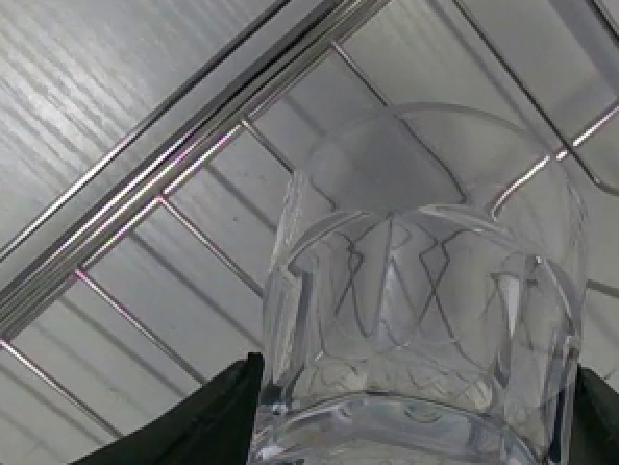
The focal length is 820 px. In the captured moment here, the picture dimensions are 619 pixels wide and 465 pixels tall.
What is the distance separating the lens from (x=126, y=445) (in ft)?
0.346

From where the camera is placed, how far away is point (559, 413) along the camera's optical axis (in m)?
0.120

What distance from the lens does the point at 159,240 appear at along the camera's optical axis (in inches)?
9.78

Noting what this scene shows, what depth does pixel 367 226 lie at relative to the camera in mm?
130

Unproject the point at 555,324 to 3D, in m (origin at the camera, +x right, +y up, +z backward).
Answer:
(0.039, -0.014, -0.124)

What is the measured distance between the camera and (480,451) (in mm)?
108

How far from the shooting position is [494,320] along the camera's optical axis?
0.397ft

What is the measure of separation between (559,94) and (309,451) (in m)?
0.161

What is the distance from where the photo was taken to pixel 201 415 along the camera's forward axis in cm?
11.5

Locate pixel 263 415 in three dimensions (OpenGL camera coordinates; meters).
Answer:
(-0.007, -0.027, -0.123)

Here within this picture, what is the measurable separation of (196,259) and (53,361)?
0.055 metres

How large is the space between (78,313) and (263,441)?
149mm

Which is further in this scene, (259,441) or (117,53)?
(117,53)

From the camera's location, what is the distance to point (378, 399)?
0.112 m

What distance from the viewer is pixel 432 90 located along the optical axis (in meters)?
0.236

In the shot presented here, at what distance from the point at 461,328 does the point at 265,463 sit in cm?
3.4

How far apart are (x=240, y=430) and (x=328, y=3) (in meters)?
0.140

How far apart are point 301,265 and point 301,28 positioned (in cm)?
11.6

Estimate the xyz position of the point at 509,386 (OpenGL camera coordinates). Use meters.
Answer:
(0.029, -0.023, -0.116)
